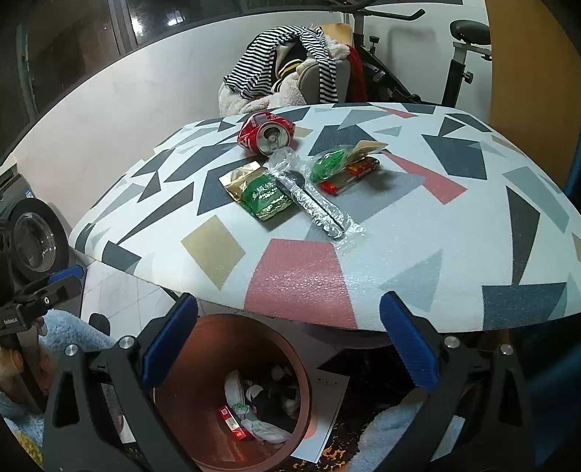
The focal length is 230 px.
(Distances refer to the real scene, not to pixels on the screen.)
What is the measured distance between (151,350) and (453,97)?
1108 millimetres

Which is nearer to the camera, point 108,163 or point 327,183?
point 327,183

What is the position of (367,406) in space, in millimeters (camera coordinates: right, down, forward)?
(183, 405, 405)

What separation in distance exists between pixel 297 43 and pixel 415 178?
2.794 ft

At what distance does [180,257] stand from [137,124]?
1151 millimetres

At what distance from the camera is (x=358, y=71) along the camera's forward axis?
0.765m

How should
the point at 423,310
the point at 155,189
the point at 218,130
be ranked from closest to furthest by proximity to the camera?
the point at 423,310
the point at 155,189
the point at 218,130

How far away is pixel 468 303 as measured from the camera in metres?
0.119

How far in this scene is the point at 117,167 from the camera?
956 mm

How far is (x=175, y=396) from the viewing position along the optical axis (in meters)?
0.305

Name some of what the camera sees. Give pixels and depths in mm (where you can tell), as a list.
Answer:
- brown bin (230,394): 370 mm
- plastic-wrapped spoon (311,202): 214 mm
- exercise bike (459,58)
- crushed red can (267,134): 307 mm
- red packet (348,176): 238 mm
- green wrapper (326,165): 224 mm

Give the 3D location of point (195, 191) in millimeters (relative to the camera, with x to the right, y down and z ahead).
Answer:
(-138, -64, 306)

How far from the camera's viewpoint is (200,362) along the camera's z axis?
0.364m

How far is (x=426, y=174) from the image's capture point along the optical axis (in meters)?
0.228

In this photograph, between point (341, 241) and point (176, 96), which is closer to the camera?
point (341, 241)

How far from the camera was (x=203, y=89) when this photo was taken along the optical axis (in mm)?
977

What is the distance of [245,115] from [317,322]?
65.7cm

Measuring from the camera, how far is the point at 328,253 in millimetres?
180
